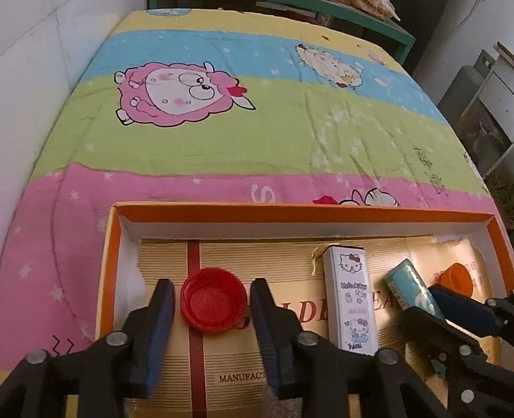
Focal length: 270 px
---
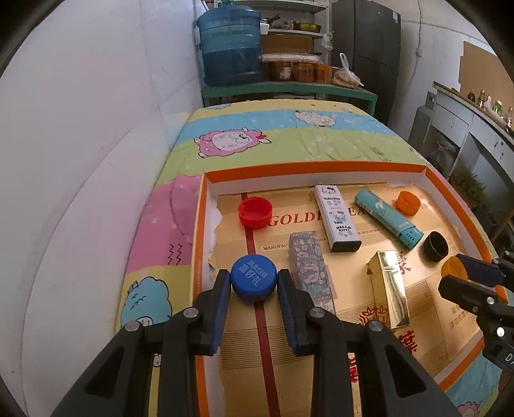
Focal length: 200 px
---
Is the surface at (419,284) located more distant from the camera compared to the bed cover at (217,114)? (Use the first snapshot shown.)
nope
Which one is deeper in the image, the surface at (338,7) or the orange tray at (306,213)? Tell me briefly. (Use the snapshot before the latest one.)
My answer is the surface at (338,7).
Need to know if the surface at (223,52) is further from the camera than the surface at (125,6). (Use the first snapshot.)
nope
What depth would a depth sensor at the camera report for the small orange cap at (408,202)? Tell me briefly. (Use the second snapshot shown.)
Estimated at 175mm.
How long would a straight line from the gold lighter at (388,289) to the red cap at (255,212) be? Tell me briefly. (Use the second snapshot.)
About 129mm, straight-line.
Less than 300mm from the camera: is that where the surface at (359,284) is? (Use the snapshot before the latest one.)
yep
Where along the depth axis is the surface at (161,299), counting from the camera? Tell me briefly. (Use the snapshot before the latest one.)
The surface at (161,299) sits about 98mm away.
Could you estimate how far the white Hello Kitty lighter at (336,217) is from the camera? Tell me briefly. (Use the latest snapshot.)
Estimated at 158mm.
